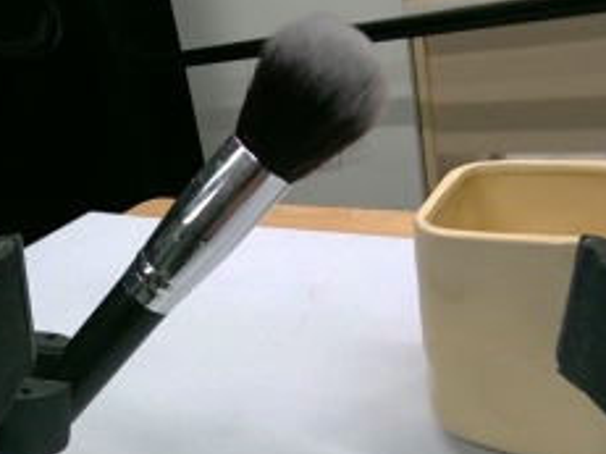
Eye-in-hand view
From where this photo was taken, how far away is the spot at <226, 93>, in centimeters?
179.0 centimeters

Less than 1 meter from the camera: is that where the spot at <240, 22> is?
No

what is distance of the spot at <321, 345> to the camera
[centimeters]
35.6 centimeters

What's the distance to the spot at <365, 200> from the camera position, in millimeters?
1705 millimeters

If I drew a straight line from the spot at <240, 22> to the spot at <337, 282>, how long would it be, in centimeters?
137.6 centimeters

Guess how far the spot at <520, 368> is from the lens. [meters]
0.229 meters

